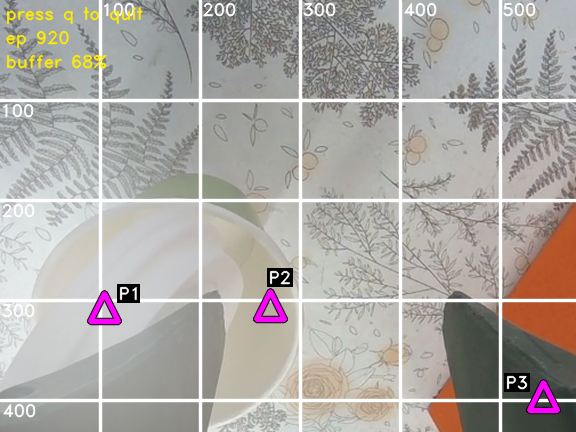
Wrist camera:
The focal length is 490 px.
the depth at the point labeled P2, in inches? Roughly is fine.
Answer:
7
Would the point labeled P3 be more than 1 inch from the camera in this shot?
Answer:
yes
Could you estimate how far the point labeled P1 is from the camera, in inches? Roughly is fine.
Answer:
6
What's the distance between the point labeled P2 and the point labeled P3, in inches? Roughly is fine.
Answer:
5
